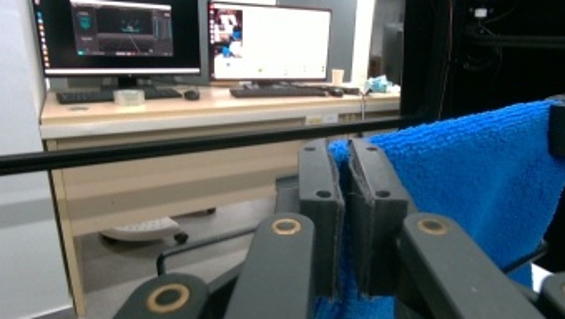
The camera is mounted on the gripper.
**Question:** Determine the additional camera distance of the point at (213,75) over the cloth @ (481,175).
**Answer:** 1.56 meters, approximately.

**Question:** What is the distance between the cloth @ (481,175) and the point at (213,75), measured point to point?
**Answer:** The distance is about 1.66 meters.

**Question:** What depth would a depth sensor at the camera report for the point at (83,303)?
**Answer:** I'd estimate 1.33 meters.

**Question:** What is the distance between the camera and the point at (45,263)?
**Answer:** Roughly 1.20 meters.

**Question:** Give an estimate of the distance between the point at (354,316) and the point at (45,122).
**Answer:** 1.24 meters

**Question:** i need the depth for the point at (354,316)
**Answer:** About 0.10 meters.

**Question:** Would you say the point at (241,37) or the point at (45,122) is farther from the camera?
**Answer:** The point at (241,37) is farther.

